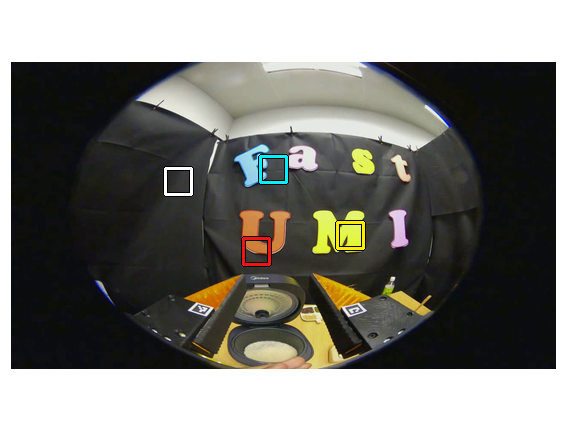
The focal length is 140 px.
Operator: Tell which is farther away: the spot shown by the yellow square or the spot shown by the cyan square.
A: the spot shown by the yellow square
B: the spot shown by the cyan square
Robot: B
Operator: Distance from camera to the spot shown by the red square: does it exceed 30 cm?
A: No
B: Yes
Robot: B
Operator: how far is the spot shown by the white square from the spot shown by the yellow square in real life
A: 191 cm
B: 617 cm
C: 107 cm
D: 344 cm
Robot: C
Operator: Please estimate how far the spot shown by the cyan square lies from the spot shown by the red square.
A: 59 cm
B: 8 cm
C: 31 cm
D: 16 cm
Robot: A
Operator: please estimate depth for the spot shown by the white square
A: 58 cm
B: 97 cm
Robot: A
